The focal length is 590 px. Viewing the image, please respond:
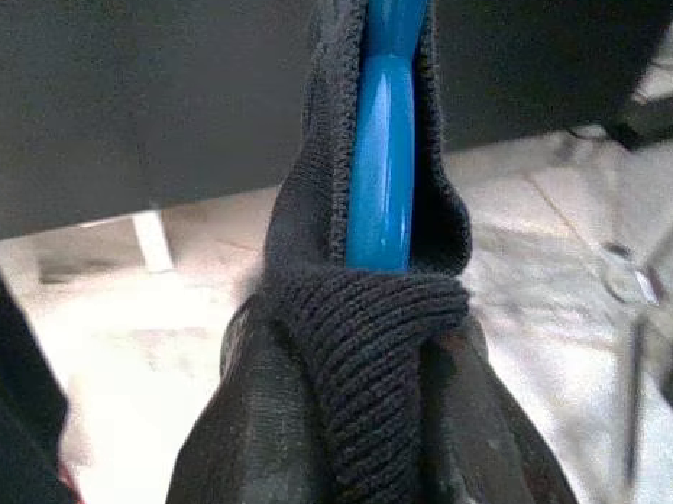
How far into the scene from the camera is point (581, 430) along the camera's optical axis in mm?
858

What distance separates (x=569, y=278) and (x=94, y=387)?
79.5cm

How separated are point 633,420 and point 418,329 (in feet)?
2.282

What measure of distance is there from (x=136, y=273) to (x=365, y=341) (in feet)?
3.199

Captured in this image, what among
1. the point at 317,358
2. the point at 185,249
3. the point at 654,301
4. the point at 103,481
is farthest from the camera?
the point at 185,249

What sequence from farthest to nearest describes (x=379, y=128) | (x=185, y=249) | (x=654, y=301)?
(x=185, y=249)
(x=654, y=301)
(x=379, y=128)

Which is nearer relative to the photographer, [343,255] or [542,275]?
[343,255]

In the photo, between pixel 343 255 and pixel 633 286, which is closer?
pixel 343 255

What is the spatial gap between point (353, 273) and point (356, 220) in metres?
0.014

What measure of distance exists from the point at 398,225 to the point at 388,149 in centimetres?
1.1

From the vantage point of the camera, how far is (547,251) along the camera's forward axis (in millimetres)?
1066

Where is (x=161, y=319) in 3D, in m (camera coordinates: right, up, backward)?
(-0.280, -0.108, -0.925)

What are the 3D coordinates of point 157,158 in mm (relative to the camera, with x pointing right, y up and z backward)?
(-237, 123, -770)

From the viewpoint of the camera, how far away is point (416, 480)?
0.190 feet

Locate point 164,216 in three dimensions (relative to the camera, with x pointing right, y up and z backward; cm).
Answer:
(-31.2, 6.4, -105.5)

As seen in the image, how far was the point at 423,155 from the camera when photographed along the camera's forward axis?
9.0 centimetres

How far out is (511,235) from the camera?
108.6 centimetres

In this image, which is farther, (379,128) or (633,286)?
(633,286)

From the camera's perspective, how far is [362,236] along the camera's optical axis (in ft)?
0.257

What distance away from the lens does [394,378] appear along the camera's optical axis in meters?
0.060

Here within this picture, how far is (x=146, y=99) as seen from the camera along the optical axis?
2.298ft

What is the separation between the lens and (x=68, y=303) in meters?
0.930

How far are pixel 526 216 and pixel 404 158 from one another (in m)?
1.091
